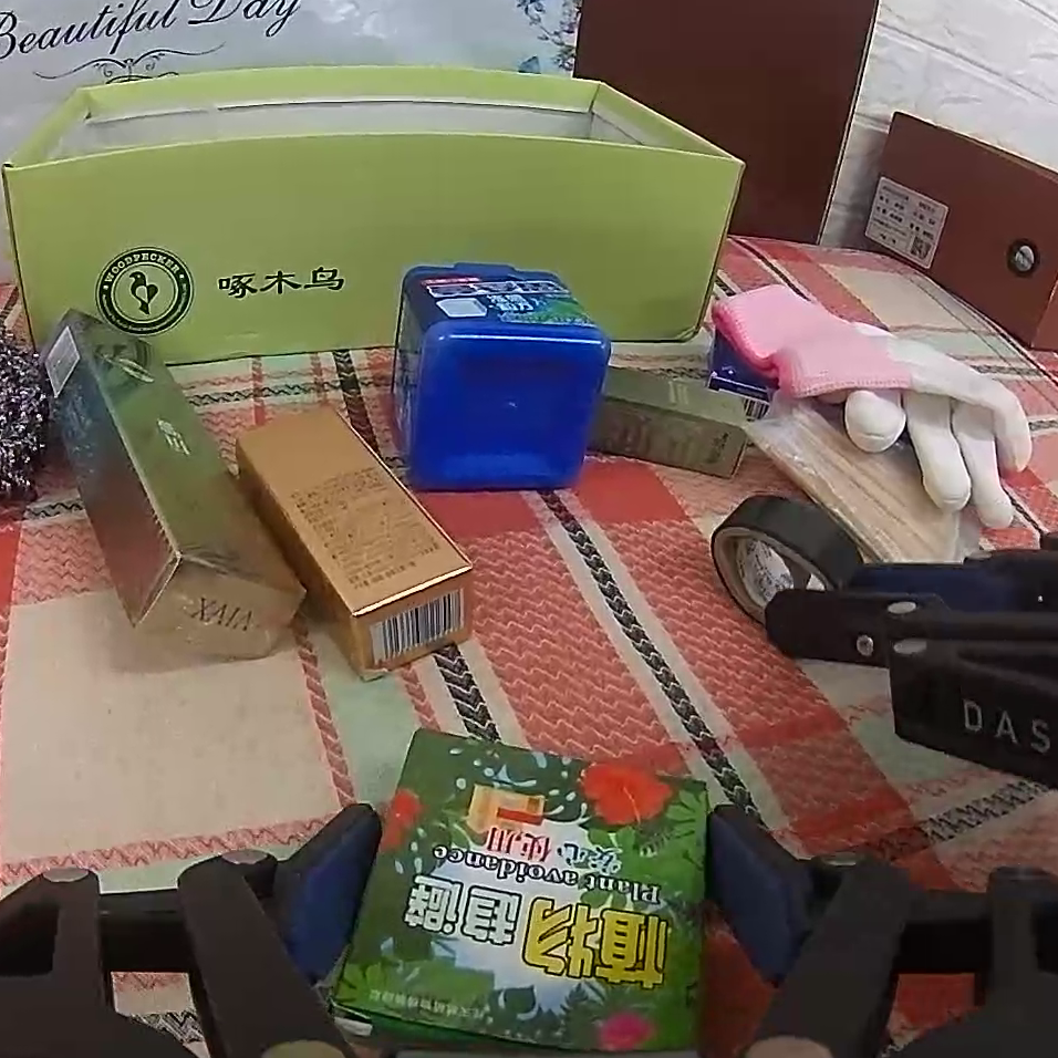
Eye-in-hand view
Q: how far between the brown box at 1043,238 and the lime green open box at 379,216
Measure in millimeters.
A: Straight line: 406 millimeters.
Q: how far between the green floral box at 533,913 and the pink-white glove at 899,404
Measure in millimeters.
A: Straight line: 239 millimeters.
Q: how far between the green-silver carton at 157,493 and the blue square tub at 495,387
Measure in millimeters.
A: Straight line: 98 millimeters.
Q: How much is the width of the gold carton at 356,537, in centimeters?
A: I'd estimate 3.5 centimeters.
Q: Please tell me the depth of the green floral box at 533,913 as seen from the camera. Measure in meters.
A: The green floral box at 533,913 sits about 0.134 meters away.
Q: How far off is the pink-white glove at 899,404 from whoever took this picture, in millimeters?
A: Close to 281 millimeters.
